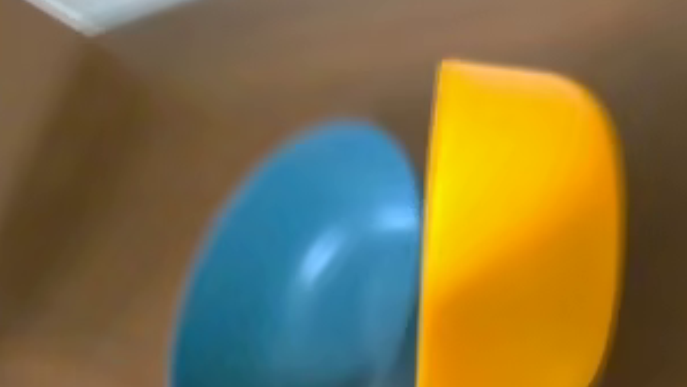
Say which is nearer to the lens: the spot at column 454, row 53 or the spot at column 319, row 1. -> the spot at column 454, row 53
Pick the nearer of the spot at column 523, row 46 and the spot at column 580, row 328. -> the spot at column 580, row 328
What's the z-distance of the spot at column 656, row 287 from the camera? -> 31.8 cm
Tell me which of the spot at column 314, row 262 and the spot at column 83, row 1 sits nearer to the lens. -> the spot at column 314, row 262
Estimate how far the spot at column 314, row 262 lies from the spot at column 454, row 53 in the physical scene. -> 17.4 cm
